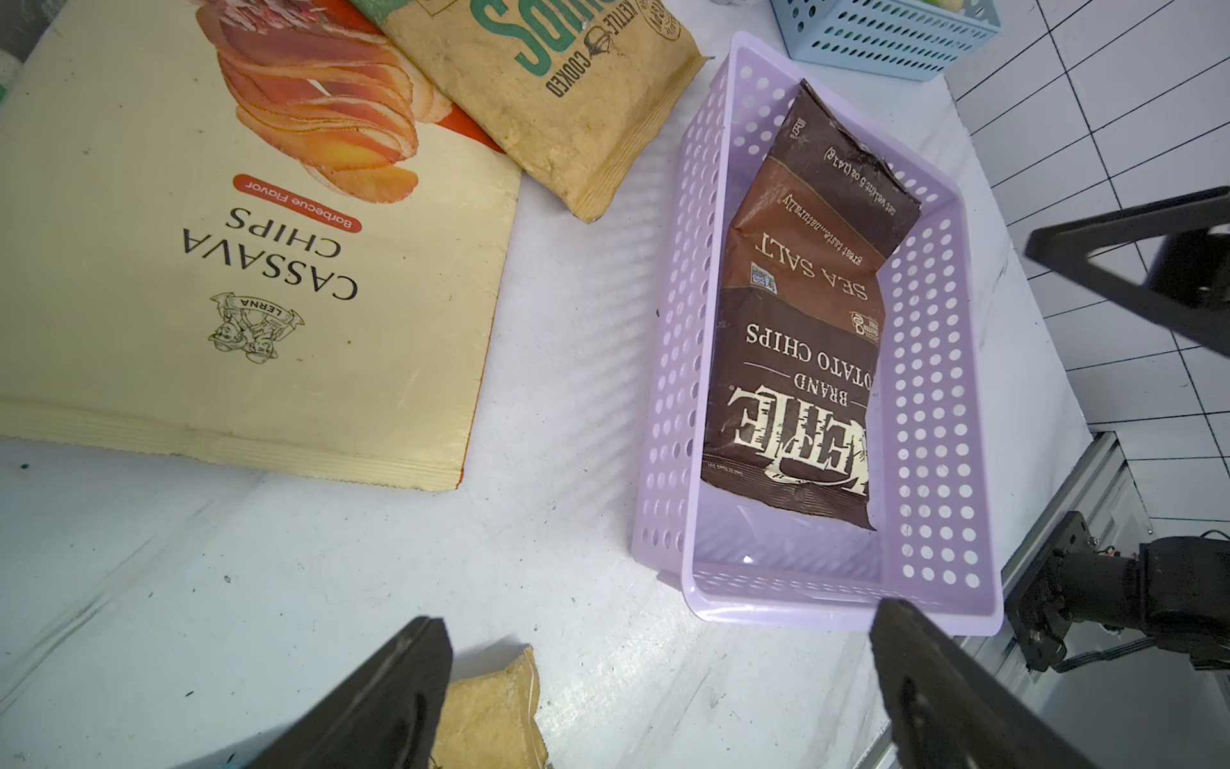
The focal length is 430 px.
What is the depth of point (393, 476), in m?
0.215
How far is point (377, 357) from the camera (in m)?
0.221
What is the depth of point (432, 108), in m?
0.248
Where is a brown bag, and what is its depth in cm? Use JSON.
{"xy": [826, 214], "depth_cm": 32.1}
